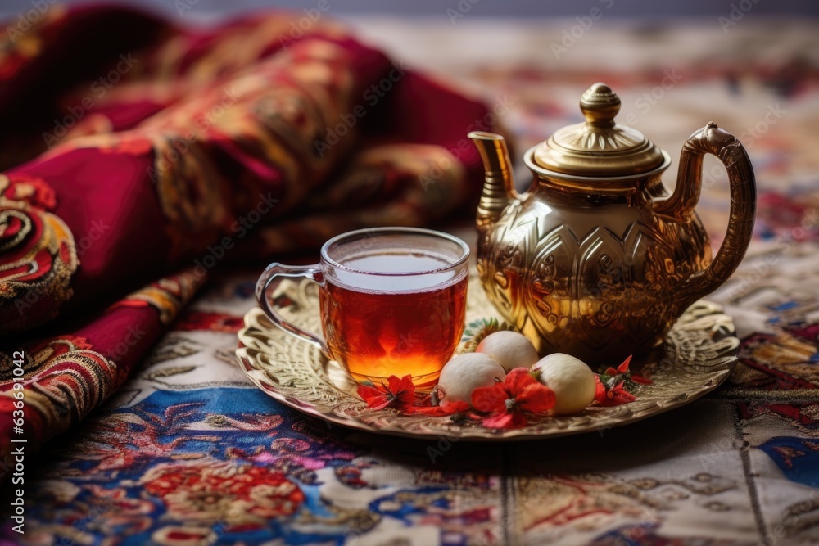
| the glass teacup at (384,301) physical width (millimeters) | 116 |
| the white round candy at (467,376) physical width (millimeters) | 35 |
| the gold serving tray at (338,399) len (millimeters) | 274 |
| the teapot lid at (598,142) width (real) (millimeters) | 71 |
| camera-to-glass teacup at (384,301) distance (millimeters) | 691 |
